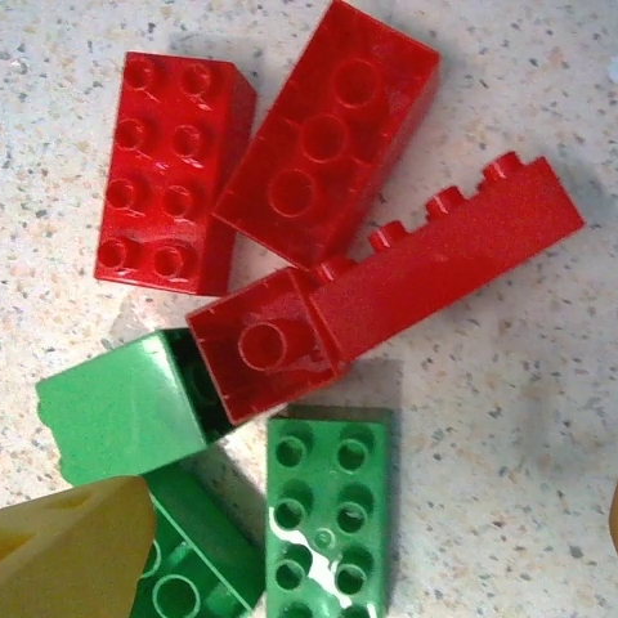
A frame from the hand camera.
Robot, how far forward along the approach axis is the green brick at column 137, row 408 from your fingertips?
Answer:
About 3.4cm.
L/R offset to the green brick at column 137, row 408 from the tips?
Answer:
Left: 6.1cm.
